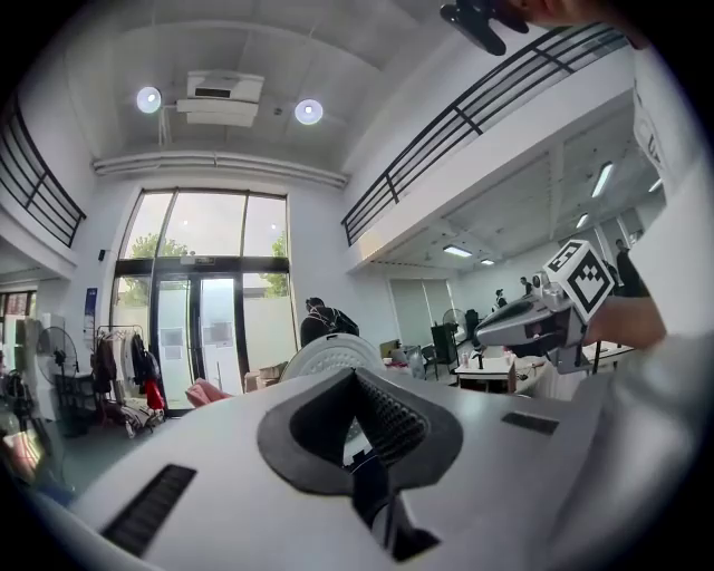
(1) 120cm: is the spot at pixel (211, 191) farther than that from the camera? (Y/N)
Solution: Y
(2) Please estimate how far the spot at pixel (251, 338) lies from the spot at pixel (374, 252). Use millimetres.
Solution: 2561mm
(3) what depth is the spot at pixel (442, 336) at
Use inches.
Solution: 153.3in
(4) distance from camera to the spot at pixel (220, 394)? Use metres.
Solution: 1.303m
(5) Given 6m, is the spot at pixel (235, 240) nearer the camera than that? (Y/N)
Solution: Y
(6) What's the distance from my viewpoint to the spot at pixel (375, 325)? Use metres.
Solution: 3.591m
